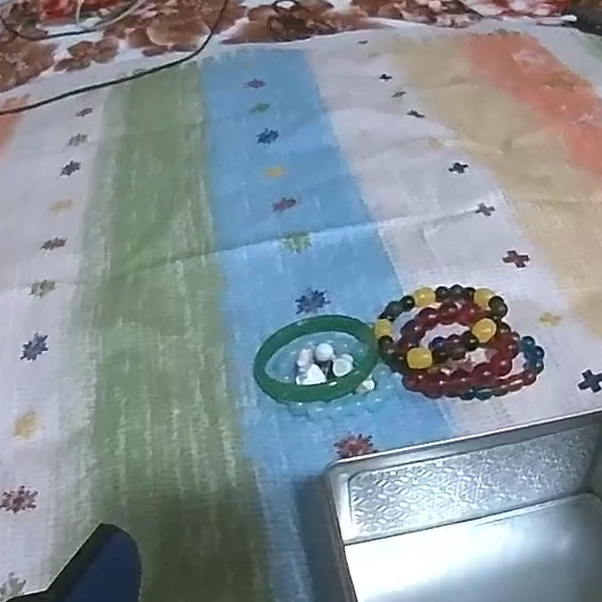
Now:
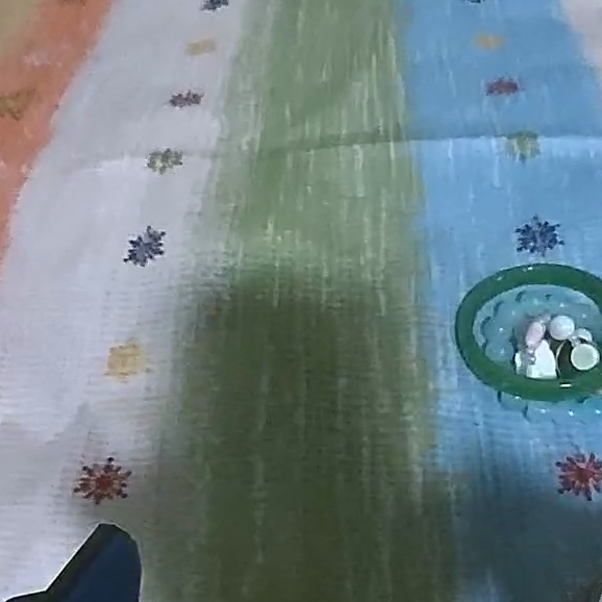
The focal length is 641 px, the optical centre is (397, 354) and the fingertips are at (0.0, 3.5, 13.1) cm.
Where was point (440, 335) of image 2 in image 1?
[243, 374]
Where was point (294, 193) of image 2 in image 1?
[135, 299]
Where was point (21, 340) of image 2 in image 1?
out of view
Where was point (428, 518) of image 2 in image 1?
[241, 488]
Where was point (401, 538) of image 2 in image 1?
[223, 504]
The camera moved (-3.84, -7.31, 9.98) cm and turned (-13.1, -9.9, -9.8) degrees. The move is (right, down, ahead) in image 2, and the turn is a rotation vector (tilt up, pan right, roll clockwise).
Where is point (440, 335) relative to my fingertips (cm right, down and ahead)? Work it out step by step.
Same point in image 1: (243, 374)
Lens distortion: small
Corrected for the turn = (243, 374) rotated by (13.1, 9.9, 9.8) degrees = (366, 210)
Disparity in y = 210 - 335 = -125 px
Pixels from centre = 210 - 354 = -144 px
Depth = (focal length * move down - pixels from centre * move ahead) / disparity = (641 * (-7.31) - (-144) * 9.98) / (-125) = (-4685.71 - (-1437.12)) / (-125) = -3248.59 / (-125) = 26.0 cm
Right of the camera = (x - centre x) * depth / focal length = (440 - 397) * 26.0 / 641 = 1.7 cm
Down from the camera = (y - centre y) * depth / focal length = (335 - 354) * 26.0 / 641 = -0.8 cm
Offset = (right, down, depth) - fingertips = (1.7, -0.8, 26.0) - (0.0, 3.5, 13.1) = (1.7, -4.3, 12.9) cm
Would closing now pinch that exact spot? no
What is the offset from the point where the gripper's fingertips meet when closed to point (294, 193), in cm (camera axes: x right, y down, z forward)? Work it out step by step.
Same point in image 1: (135, 299)
Lens distortion: noticeable, but triangulation still works here
Corrected for the turn = (135, 299) rotated by (13.1, 9.9, 9.8) degrees = (272, 118)
Disparity in y = 118 - 193 = -75 px
Pixels from centre = 118 - 354 = -236 px
Depth = (focal length * move down - pixels from centre * move ahead) / disparity = (641 * (-7.31) - (-236) * 9.98) / (-75) = (-4685.71 - (-2355.28)) / (-75) = -2330.43 / (-75) = 31.1 cm
Right of the camera ~ -5.2 cm
Down from the camera ~ -8.1 cm
Offset = (right, down, depth) - fingertips = (-5.2, -8.1, 31.1) - (0.0, 3.5, 13.1) = (-5.2, -11.6, 18.0) cm
Would closing now pinch that exact spot? no
